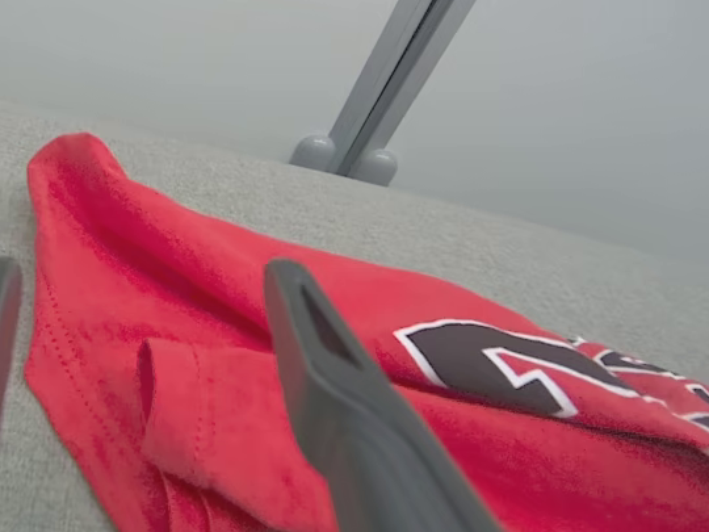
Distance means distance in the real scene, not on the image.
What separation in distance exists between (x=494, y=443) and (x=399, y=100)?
507mm

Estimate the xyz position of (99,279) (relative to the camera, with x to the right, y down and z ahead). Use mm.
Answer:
(-83, 5, 202)

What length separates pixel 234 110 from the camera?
618 millimetres

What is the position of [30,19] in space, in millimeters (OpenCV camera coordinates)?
(-281, -222, 511)

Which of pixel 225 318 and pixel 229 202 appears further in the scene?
pixel 229 202

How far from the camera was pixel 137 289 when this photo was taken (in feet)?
0.676

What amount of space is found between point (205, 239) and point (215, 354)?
5.1 cm

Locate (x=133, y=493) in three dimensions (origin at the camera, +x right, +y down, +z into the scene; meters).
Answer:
(-0.056, 0.060, 0.161)

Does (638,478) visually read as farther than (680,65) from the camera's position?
No

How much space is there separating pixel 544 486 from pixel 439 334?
50mm

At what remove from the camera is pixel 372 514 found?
71 millimetres

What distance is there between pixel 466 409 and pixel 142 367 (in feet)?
0.308

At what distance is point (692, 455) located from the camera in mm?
206

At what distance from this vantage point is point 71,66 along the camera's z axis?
550 millimetres

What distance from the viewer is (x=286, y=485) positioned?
16.3 cm

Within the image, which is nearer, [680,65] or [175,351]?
[175,351]

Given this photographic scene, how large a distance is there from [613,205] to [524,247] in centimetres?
45.0

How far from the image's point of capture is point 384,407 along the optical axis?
0.080 m

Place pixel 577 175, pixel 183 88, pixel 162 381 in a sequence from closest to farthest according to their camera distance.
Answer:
1. pixel 162 381
2. pixel 183 88
3. pixel 577 175

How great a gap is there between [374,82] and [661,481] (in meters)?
0.493

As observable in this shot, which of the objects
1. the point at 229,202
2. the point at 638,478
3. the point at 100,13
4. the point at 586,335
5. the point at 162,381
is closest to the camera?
the point at 162,381

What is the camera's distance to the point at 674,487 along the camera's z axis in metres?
0.207

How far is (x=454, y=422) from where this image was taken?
0.198 m
